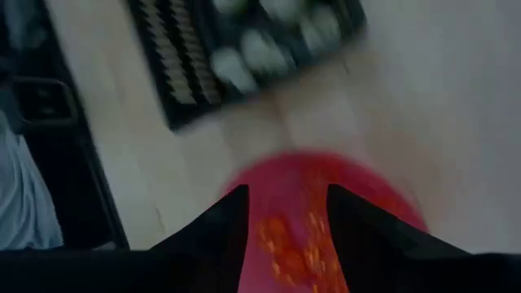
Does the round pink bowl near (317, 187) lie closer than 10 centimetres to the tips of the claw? yes
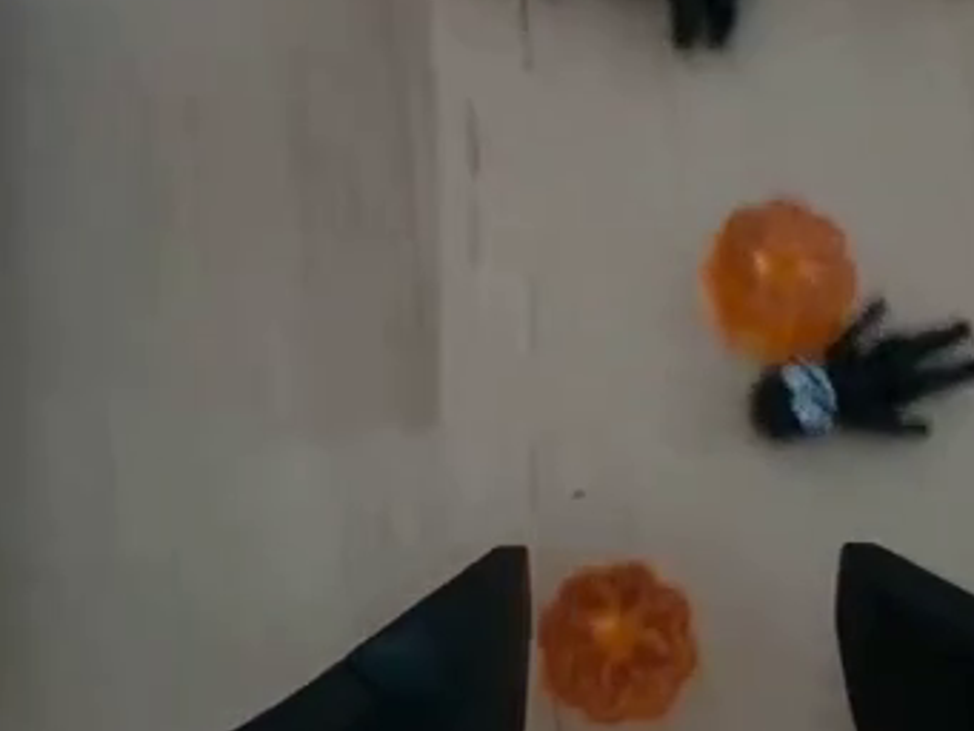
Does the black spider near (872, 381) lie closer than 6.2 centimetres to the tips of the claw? yes
